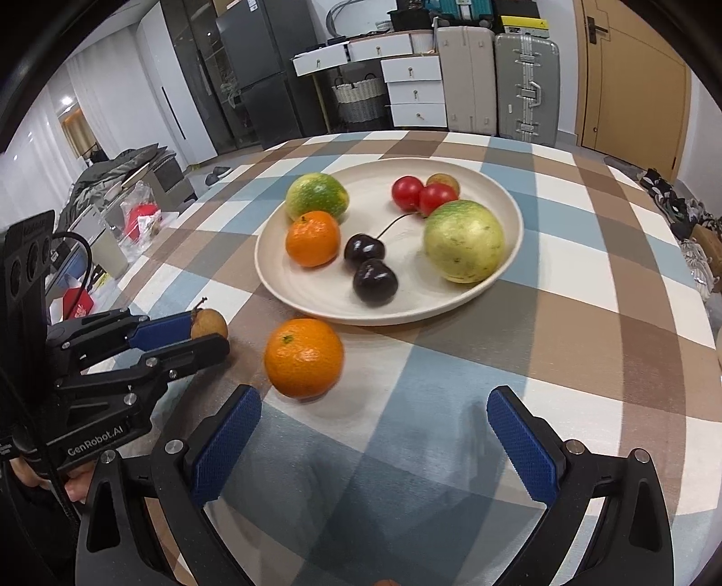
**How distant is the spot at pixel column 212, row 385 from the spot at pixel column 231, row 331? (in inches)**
1.9in

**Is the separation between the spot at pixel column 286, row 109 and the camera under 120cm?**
no

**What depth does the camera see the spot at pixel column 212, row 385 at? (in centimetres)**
17.6cm

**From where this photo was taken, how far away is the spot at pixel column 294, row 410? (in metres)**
0.155m

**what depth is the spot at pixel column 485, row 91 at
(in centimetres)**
117.9cm

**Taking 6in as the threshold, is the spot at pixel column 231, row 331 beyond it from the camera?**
yes

